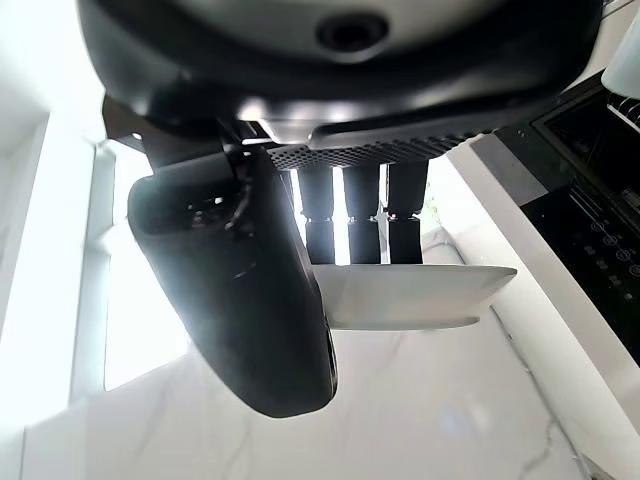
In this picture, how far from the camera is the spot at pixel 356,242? 0.151 m
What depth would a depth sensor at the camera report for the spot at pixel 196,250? 0.055 m
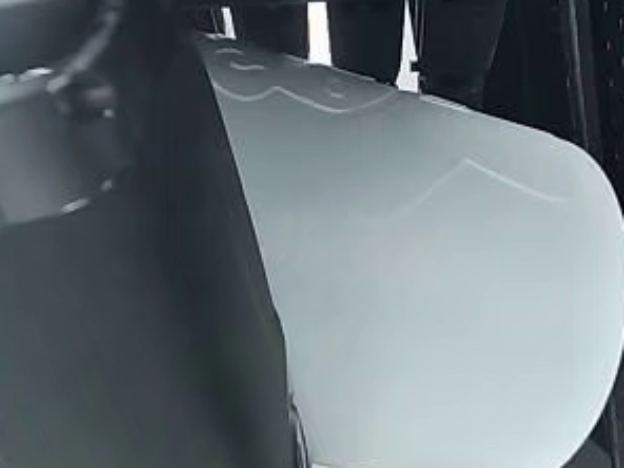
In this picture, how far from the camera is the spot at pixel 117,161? 0.055 m
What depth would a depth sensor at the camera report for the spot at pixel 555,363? 0.109 m
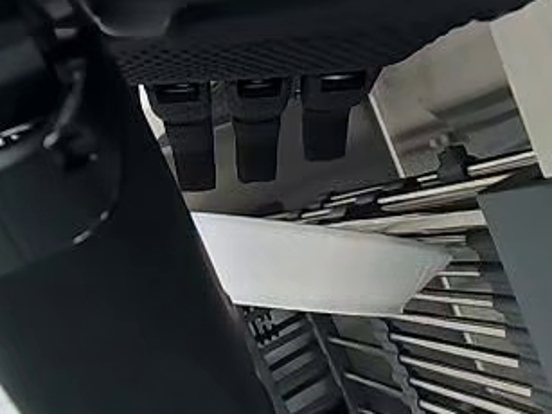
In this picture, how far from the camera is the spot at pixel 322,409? 0.415 m
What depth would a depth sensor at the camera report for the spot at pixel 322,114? 0.150 m
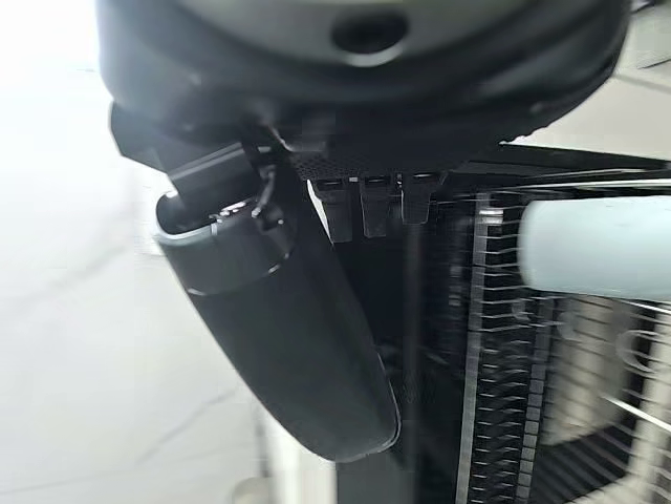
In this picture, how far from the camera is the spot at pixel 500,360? 0.406 m
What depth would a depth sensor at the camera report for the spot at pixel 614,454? 0.539 m
